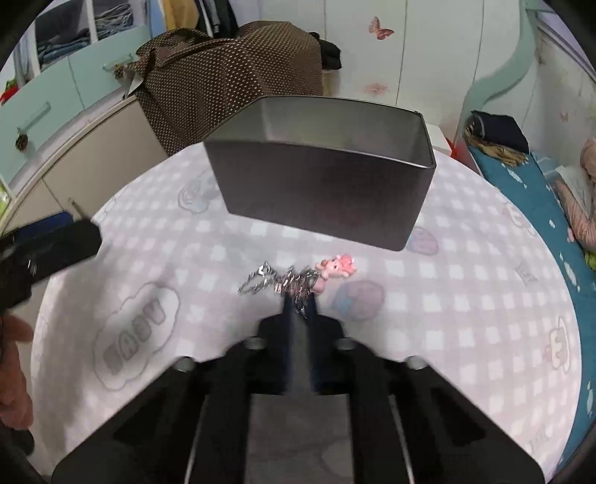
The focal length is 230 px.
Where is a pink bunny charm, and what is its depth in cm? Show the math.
Pixel: (342, 266)
Opposite edges: (317, 280), (352, 258)
Apparent size = sqrt((352 - 317)^2 + (280 - 258)^2) = 41 px
Physical size ≈ 2.6 cm
Depth = focal length * physical size / apparent size = 230 * 2.6 / 41 = 14.6 cm
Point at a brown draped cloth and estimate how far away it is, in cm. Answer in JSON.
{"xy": [199, 79], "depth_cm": 48.0}
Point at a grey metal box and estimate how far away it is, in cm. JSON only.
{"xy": [346, 168], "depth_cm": 11.4}
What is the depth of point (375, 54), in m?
0.816
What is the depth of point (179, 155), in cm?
26.2
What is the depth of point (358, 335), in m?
0.117
